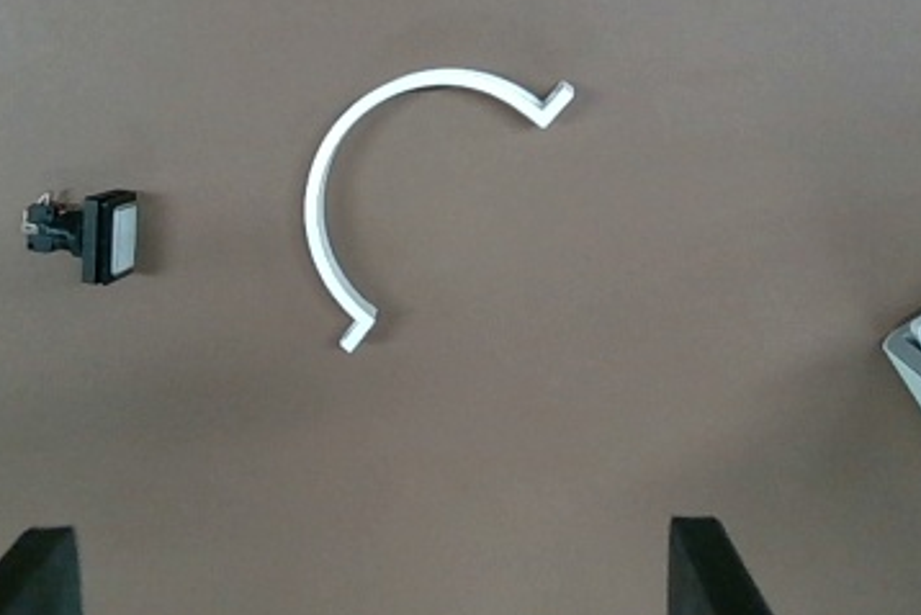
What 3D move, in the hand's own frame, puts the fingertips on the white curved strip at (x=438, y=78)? Right: 0.007 metres; up: 0.076 metres; forward: 0.407 metres
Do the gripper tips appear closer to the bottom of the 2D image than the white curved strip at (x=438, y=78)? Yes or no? Yes
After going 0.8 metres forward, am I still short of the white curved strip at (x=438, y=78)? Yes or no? No
